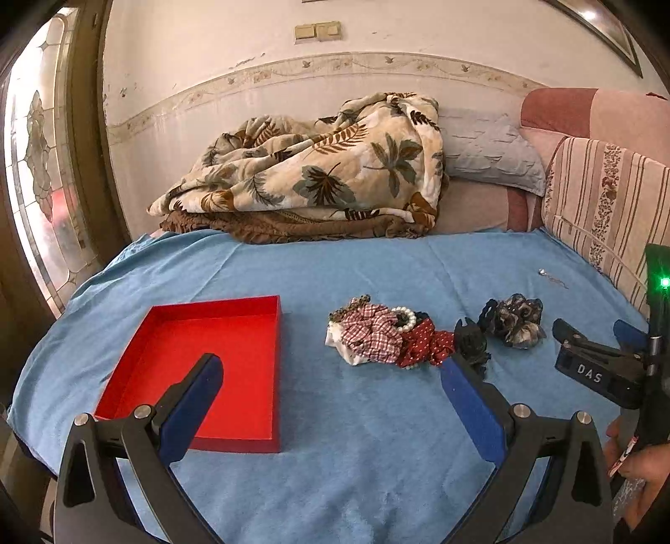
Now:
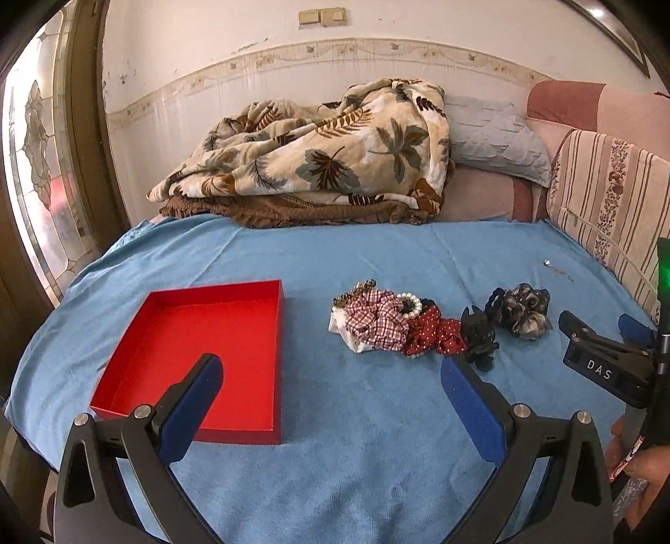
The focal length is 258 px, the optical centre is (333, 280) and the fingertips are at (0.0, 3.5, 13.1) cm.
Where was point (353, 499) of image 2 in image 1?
[349, 503]
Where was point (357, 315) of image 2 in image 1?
[352, 330]
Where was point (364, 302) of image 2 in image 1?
[359, 317]
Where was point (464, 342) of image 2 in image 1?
[457, 353]
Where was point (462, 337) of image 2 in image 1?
[455, 348]
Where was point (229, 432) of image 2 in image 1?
[229, 440]
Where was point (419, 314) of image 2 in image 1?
[413, 327]
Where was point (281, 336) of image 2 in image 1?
[279, 349]
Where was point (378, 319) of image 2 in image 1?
[373, 332]
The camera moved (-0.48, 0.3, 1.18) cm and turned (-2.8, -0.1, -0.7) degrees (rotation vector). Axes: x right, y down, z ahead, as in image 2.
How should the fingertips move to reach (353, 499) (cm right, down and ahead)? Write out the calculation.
Match in image 1: (349, 503)
Lens distortion: too large to triangulate
Depth by eye ~ 15.5 cm
Right of the camera ~ 1.7 cm
Down from the camera ~ 18.0 cm
From the fingertips = (right, down, depth) - fingertips = (1.7, 18.0, 15.5) - (0.0, 3.5, 13.1) = (1.7, 14.5, 2.4) cm
Is that point where the fingertips would close? no
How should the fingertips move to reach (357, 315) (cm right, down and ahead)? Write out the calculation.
Match in image 1: (352, 330)
Lens distortion: small
Without the rotation = (352, 330) rotated by (2.8, 0.1, 0.7) degrees = (352, 317)
Parallax in x = 352 - 357 = -5 px, too small to triangulate
Depth by eye ~ 28.0 cm
Right of the camera = (x - centre x) * depth / focal length = (357 - 333) * 28.0 / 258 = 2.6 cm
Down from the camera = (y - centre y) * depth / focal length = (315 - 280) * 28.0 / 258 = 3.8 cm
From the fingertips = (right, down, depth) - fingertips = (2.6, 3.8, 28.0) - (0.0, 3.5, 13.1) = (2.6, 0.3, 14.9) cm
Is that point where the fingertips would close? no
